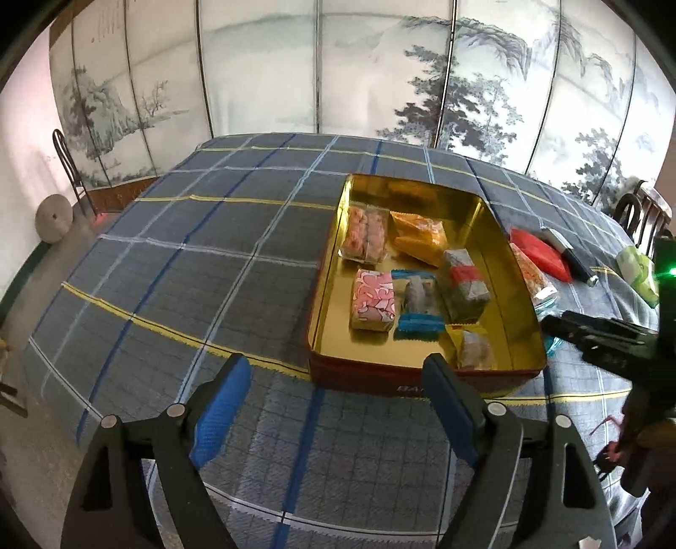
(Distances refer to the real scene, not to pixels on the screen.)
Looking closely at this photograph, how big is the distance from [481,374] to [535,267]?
190 mm

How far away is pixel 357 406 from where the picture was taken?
0.556 feet

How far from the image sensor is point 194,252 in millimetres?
269

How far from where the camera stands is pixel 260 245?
0.276 m

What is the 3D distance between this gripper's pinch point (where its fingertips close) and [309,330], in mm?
28

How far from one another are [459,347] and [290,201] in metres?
0.274

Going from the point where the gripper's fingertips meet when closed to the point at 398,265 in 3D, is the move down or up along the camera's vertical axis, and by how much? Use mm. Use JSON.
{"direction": "up", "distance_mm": 56}

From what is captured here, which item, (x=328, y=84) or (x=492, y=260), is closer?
(x=492, y=260)

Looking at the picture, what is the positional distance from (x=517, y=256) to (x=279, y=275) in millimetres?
270

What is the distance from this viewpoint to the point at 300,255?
0.874ft

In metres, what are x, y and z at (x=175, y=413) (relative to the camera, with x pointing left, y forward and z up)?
(0.051, 0.064, -0.040)

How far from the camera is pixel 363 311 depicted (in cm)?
19.4

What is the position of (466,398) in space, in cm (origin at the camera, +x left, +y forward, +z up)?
(-4.3, 7.2, -3.7)

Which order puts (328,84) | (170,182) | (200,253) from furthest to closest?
(328,84), (170,182), (200,253)

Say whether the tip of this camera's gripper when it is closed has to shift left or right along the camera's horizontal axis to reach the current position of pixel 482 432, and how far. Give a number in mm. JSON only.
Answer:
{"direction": "right", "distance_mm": 44}

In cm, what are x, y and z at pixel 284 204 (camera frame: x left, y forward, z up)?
(6.9, 33.2, 11.1)

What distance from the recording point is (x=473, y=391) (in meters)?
0.075

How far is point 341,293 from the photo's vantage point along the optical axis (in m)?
0.235

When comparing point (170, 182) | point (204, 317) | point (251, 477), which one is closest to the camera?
point (251, 477)

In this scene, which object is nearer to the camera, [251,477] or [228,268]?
[251,477]

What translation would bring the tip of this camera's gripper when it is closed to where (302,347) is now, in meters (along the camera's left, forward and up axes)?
(0.026, 0.068, -0.013)

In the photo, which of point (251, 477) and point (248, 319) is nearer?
point (251, 477)

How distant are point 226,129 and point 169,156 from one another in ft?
1.352

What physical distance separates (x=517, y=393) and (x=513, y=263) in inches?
4.61

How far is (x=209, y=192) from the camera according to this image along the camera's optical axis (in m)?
0.362

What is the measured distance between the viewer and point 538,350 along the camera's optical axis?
14.7 centimetres

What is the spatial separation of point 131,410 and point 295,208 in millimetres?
295
